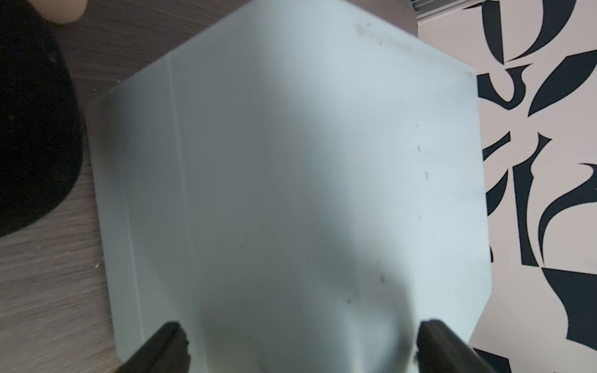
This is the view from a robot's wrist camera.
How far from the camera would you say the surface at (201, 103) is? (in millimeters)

89 millimeters

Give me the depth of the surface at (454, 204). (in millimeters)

139 millimeters

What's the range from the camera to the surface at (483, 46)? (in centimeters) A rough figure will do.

57 centimeters

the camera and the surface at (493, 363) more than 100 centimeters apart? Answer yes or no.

No

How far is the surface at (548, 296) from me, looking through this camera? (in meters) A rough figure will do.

0.55 meters

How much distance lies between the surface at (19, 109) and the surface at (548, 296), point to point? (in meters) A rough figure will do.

0.71 meters

